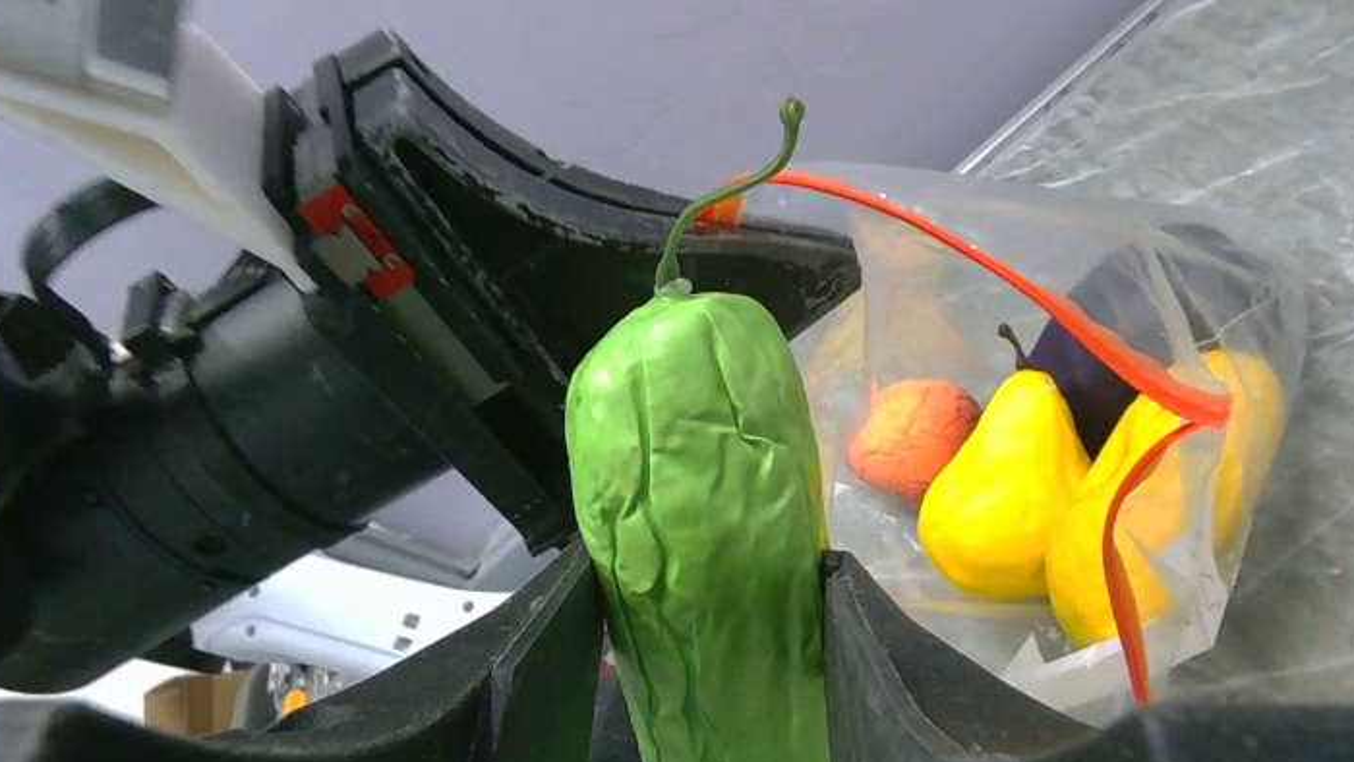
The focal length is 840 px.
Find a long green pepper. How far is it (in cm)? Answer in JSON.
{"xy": [695, 445], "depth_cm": 12.4}
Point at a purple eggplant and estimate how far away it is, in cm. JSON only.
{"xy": [1080, 374], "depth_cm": 30.9}
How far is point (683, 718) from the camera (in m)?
0.137
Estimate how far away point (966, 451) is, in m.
0.318
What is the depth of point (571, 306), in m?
0.180
